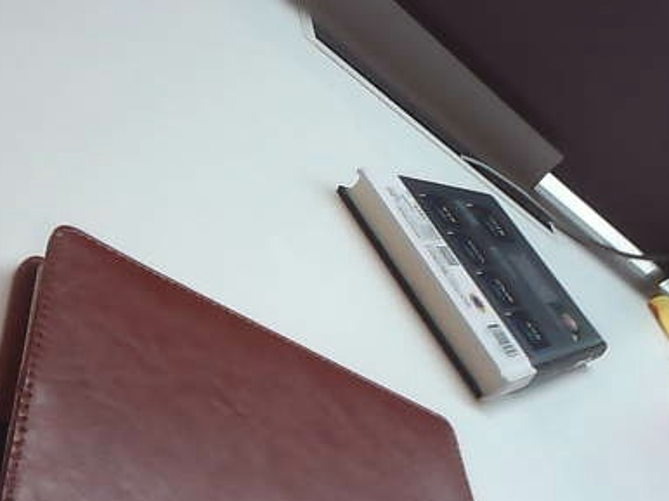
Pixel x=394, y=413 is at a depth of 14 inches.
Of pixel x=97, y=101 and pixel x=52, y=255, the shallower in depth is pixel x=52, y=255.
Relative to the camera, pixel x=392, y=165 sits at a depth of 26 inches.
